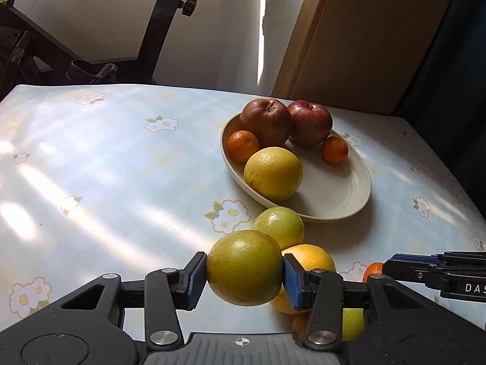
Query: Could you say which is larger in real life, the yellow lemon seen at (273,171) or the yellow-green fruit seen at (244,262)?
Result: yellow lemon
Query: one word, left or right: which side of the yellow-green fruit seen at (244,262) is the beige plate seen at (330,193) on in the picture?
Result: right
Query: The beige plate seen at (330,193) is where the yellow-green fruit seen at (244,262) needs to go. Does it have to move closer to the camera or farther from the camera?
Result: farther
Query: To get the beige plate seen at (330,193) onto the yellow-green fruit seen at (244,262), is the required image direction down or up?
Result: down
Query: Does the yellow lemon have to move farther from or closer to the camera to get to the yellow-green fruit seen at (244,262)?
Result: closer
